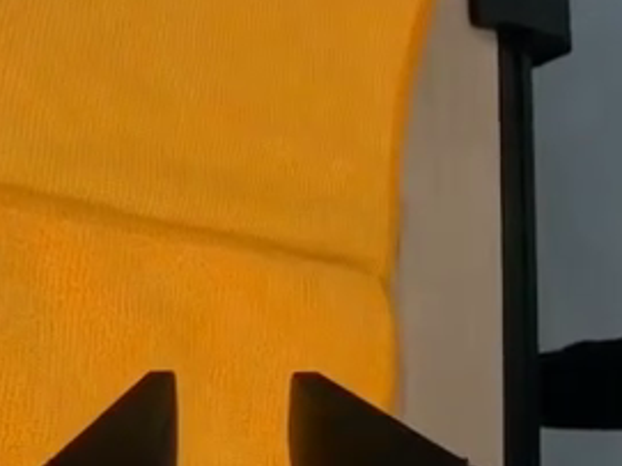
| estimated depth of the spot at pixel x=487, y=393 | 312 mm |
| Euclidean the spot at pixel x=487, y=235–the spot at pixel x=487, y=393 | 65 mm |
| further back: the spot at pixel x=391, y=28 or the spot at pixel x=260, y=63 | the spot at pixel x=391, y=28 |
| the spot at pixel x=76, y=120 range from camera | 222 mm |
| camera depth of the spot at pixel x=487, y=235 | 326 mm |
| front-most of the spot at pixel x=288, y=249, the spot at pixel x=492, y=205 | the spot at pixel x=288, y=249 |
